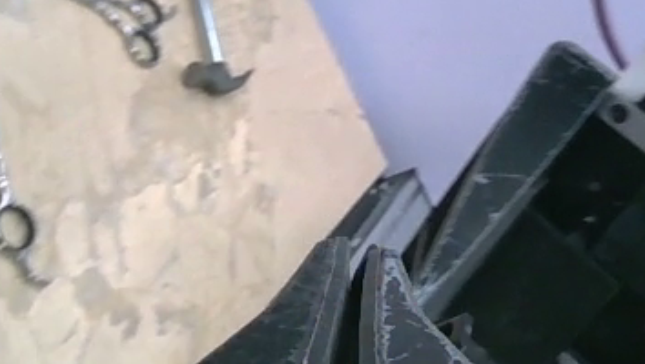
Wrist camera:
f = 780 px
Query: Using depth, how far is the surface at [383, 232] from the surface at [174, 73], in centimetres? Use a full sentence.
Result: From the surface at [383, 232] to the surface at [174, 73] it is 27.1 cm.
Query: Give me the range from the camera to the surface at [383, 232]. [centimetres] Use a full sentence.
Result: From the viewpoint of this photo, the surface at [383, 232] is 73.5 cm away.
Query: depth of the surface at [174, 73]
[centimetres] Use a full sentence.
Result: The distance from the camera to the surface at [174, 73] is 55.4 cm.
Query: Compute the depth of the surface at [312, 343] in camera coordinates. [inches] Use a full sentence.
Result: In camera coordinates, the surface at [312, 343] has a depth of 3.8 in.
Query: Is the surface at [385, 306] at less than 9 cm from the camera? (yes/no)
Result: no
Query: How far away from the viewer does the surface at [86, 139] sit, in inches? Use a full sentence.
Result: The range from the camera to the surface at [86, 139] is 18.5 in.
